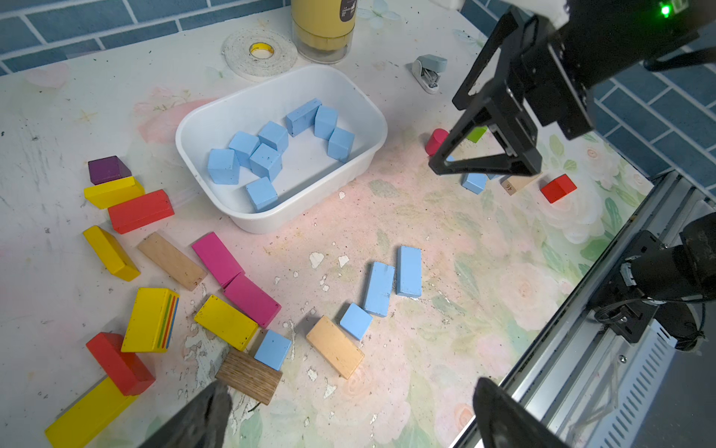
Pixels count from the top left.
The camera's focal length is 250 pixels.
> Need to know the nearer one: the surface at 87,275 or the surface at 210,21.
the surface at 87,275
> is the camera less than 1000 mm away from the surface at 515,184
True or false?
true
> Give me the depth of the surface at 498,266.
about 364 mm
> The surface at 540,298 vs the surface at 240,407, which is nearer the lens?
the surface at 240,407
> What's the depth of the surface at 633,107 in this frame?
about 505 mm
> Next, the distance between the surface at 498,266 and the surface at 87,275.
about 510 mm
